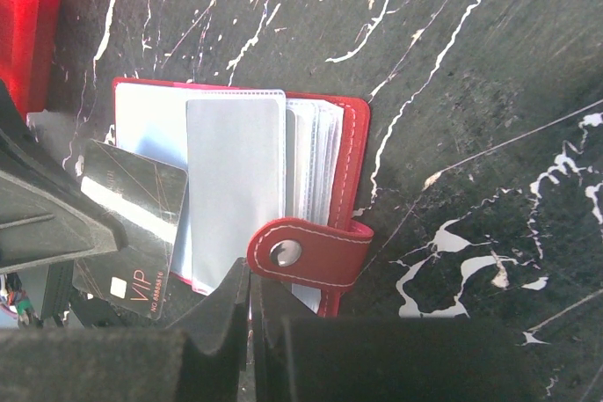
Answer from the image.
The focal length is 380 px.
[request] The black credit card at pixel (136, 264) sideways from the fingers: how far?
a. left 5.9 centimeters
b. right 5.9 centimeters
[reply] a
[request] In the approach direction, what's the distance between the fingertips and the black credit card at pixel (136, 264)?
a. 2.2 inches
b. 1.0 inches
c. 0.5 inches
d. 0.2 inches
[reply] b
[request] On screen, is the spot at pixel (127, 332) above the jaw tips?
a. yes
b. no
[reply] b
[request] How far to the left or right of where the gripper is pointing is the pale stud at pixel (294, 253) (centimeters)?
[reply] Right 1.4 centimeters
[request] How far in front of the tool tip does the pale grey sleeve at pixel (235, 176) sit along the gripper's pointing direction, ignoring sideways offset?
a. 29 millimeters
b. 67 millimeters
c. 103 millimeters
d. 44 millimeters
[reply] a
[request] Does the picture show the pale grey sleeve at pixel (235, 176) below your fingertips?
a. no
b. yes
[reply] a
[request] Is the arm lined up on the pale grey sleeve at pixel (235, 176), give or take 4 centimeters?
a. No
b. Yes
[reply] b
